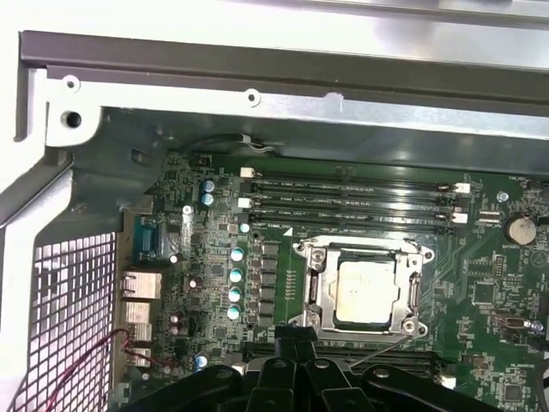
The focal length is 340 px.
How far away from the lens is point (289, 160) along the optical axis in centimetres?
24.5

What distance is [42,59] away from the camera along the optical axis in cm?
9.3

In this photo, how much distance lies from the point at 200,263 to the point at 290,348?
0.436 feet

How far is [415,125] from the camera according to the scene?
9.7 centimetres

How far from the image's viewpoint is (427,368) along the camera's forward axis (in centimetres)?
24.8

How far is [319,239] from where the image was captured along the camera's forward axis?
0.247m

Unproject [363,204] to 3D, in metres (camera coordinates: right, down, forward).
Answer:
(0.065, -0.004, 0.247)

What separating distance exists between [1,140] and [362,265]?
0.693 feet

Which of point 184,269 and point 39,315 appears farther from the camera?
point 184,269

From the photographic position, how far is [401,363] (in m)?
0.250

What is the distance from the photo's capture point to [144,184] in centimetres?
18.1

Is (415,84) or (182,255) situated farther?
(182,255)

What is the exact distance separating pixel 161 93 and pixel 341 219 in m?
0.177

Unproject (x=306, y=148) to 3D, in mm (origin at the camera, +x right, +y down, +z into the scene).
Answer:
(22, -42, 233)

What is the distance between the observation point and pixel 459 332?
0.831 feet

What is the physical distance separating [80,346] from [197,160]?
0.136m

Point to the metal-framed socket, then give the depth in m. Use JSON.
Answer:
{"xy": [317, 283], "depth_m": 0.243}

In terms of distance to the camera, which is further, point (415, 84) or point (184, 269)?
point (184, 269)
